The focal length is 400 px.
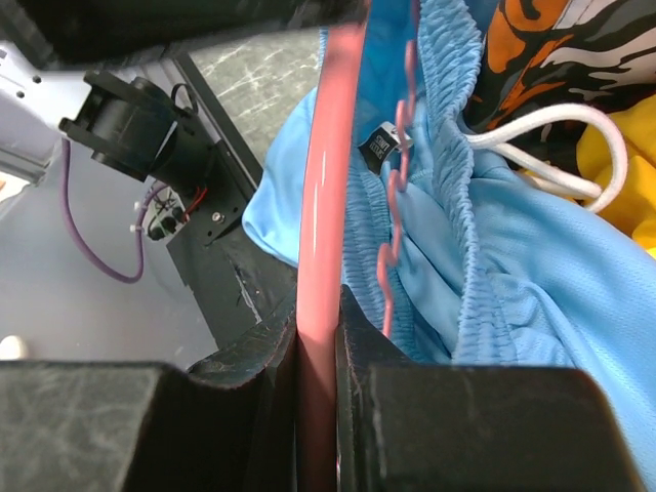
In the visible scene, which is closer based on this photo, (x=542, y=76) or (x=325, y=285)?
(x=325, y=285)

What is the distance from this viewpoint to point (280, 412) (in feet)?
0.24

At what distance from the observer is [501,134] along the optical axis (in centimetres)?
18.5

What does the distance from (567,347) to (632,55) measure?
5.40 inches

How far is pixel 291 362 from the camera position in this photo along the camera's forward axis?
0.297 ft

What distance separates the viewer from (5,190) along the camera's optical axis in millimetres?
674

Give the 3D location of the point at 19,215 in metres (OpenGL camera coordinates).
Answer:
(-0.512, 0.046, -0.645)

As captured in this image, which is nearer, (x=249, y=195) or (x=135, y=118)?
(x=135, y=118)

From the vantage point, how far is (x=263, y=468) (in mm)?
69

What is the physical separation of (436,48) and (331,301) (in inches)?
6.47

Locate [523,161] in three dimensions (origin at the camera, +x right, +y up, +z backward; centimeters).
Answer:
(9.4, 4.1, -20.0)

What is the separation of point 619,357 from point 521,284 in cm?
4.9

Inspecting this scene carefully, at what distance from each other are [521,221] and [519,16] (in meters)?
0.09

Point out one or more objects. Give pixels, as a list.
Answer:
- hanger (320, 205)

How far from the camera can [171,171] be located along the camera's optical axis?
42.6 cm

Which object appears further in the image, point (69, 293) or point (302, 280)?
point (69, 293)

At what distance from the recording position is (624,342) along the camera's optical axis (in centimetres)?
15.5

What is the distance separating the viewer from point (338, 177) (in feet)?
0.35
